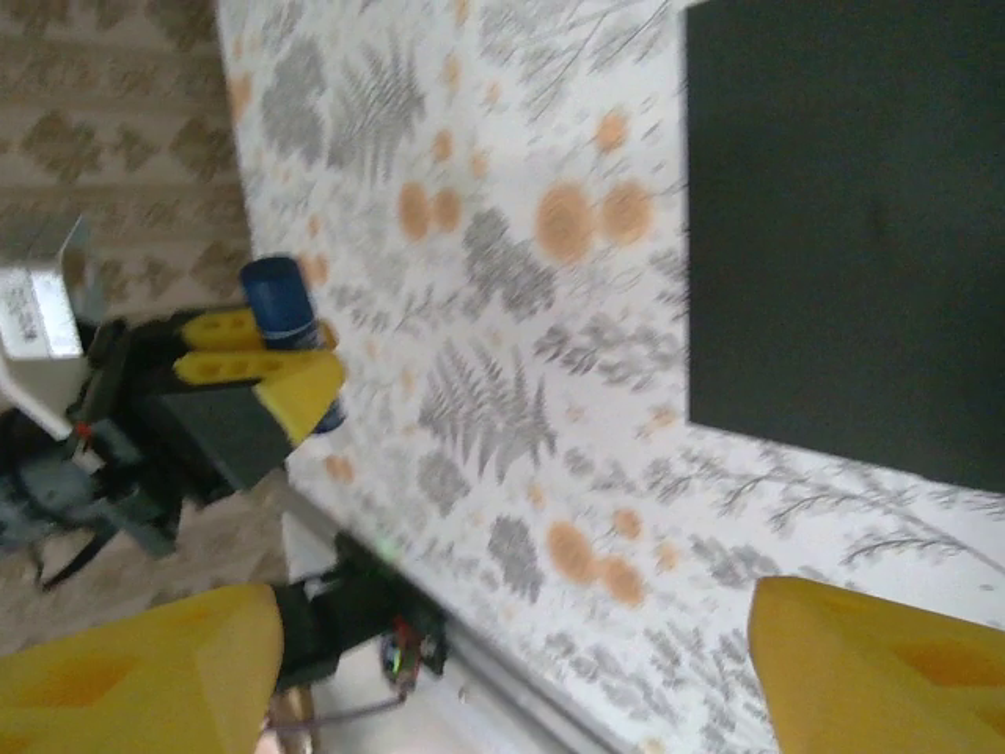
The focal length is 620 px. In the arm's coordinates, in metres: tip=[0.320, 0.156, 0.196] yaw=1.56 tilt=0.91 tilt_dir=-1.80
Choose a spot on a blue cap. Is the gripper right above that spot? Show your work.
Blue cap: at (274, 283)
Where the gripper would land: (934, 384)
Error right in the image ~ -0.185 m
Error up in the image ~ 0.032 m
Image right, in the arm's axes = (cos(yaw), sin(yaw)) = (cos(1.56), sin(1.56)) = (0.011, 1.000)
Image up, in the arm's axes = (-sin(yaw), cos(yaw)) = (-1.000, 0.011)
Move = error right * image right + error up * image up = -0.185 * (0.011, 1.000) + 0.032 * (-1.000, 0.011) = (-0.034, -0.185) m
New position = tip + move = (0.320, 0.156) + (-0.034, -0.185) = (0.286, -0.029) m
Length of the move = sqrt((-0.034)**2 + (-0.185)**2) = 0.188 m
Lined up (within 0.02 m)? 0.188 >= 0.02, so no
